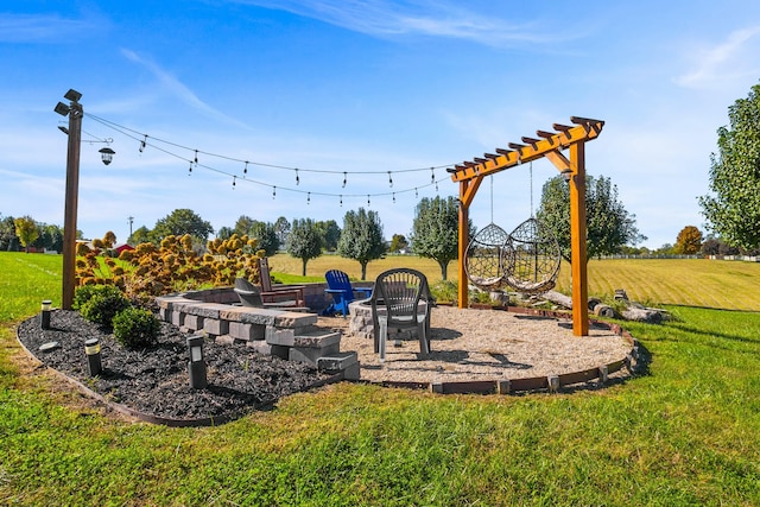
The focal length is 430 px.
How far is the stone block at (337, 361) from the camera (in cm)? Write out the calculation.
Endpoints: (317, 367), (358, 357)
Real span ~ 40.1 cm
Apparent span = sqrt((358 - 317)**2 + (367 - 357)**2) = 42 px
Depth = focal length * real span / apparent span = 430 * 40.1 / 42 = 410.5 cm
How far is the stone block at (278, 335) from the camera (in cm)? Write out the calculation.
Endpoints: (265, 334), (294, 337)
Real span ~ 30.4 cm
Apparent span = sqrt((294 - 265)**2 + (337 - 334)**2) = 29 px
Depth = focal length * real span / apparent span = 430 * 30.4 / 29 = 450.8 cm
